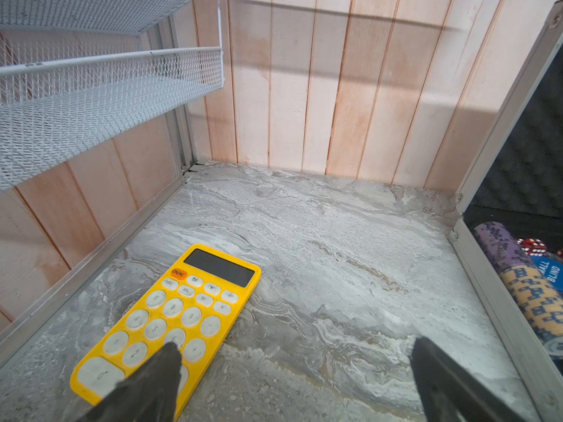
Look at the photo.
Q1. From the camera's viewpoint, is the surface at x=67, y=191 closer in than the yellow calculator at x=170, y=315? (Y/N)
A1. N

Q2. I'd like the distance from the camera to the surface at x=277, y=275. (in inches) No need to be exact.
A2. Close to 10 in.

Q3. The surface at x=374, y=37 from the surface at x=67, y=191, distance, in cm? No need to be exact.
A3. I get 44 cm.

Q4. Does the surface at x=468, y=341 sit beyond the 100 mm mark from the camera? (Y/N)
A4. Y

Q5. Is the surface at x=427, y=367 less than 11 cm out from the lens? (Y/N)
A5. Y

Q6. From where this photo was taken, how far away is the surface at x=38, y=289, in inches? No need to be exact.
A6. Its depth is about 10 in.

